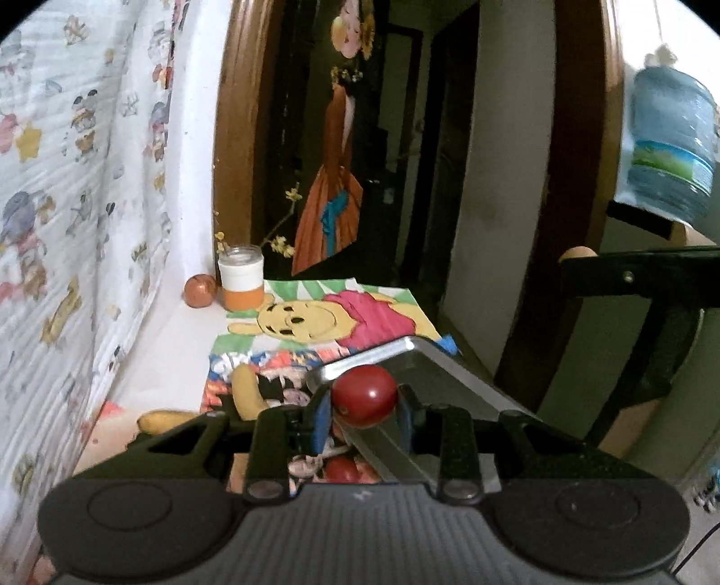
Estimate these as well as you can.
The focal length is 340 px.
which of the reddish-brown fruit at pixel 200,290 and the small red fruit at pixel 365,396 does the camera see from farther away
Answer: The reddish-brown fruit
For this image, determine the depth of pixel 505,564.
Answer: 3.7 cm
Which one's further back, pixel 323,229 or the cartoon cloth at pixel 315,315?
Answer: Pixel 323,229
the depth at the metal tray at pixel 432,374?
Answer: 46.4 cm
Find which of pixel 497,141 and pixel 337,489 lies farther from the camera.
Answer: Pixel 497,141
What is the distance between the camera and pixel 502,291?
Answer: 132.6 cm
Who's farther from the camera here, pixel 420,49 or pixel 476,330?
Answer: Pixel 420,49
